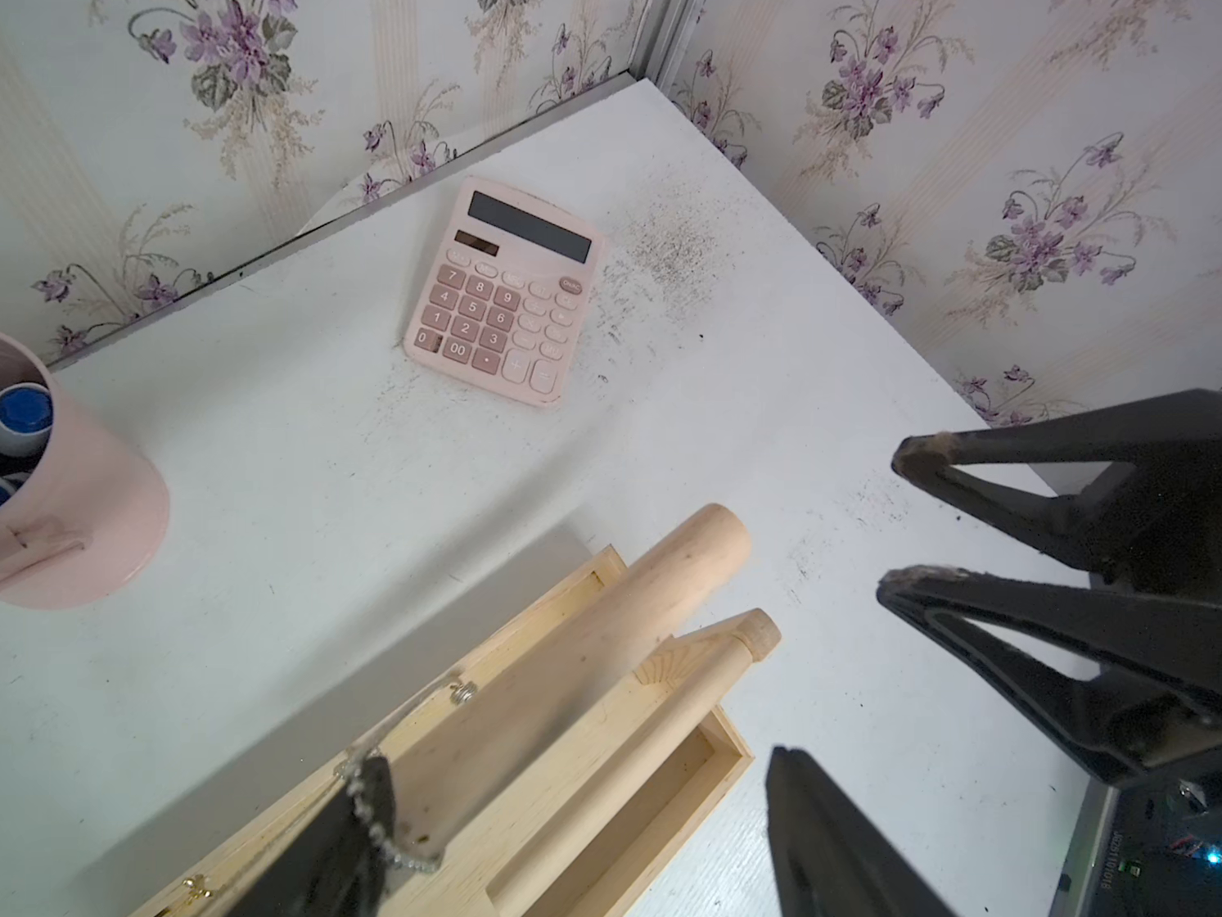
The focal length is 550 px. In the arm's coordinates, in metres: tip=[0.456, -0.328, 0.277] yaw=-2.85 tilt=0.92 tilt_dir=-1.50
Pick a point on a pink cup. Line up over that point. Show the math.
Pink cup: at (74, 537)
Going straight down, the gripper lands at: (468, 747)
Offset right in the picture ≈ -0.184 m
Offset up in the picture ≈ 0.081 m
Picture right, in the arm's axes = (cos(yaw), sin(yaw)) = (cos(-2.85), sin(-2.85)) = (-0.958, -0.287)
Picture up, in the arm's axes = (-sin(yaw), cos(yaw)) = (0.287, -0.958)
Move = offset right * picture right + offset up * picture up = -0.184 * (-0.958, -0.287) + 0.081 * (0.287, -0.958) = (0.200, -0.025) m
Goal = tip + move = (0.456, -0.328) + (0.200, -0.025) = (0.656, -0.353) m
Length of the move = sqrt(0.200^2 + (-0.025)^2) = 0.202 m
Lined up to begin with (within 0.02 m)? 0.202 >= 0.02, so no
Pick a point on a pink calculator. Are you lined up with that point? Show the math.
Pink calculator: at (505, 301)
Going straight down, the gripper lands at: (468, 747)
Offset right in the picture ≈ 0.000 m
Offset up in the picture ≈ 0.284 m
Picture right, in the arm's axes = (cos(yaw), sin(yaw)) = (cos(-2.85), sin(-2.85)) = (-0.958, -0.287)
Picture up, in the arm's axes = (-sin(yaw), cos(yaw)) = (0.287, -0.958)
Move = offset right * picture right + offset up * picture up = 0.000 * (-0.958, -0.287) + 0.284 * (0.287, -0.958) = (0.082, -0.272) m
Goal = tip + move = (0.456, -0.328) + (0.082, -0.272) = (0.538, -0.600) m
Length of the move = sqrt(0.082^2 + (-0.272)^2) = 0.284 m
Lined up (within 0.02 m)? 0.284 >= 0.02, so no
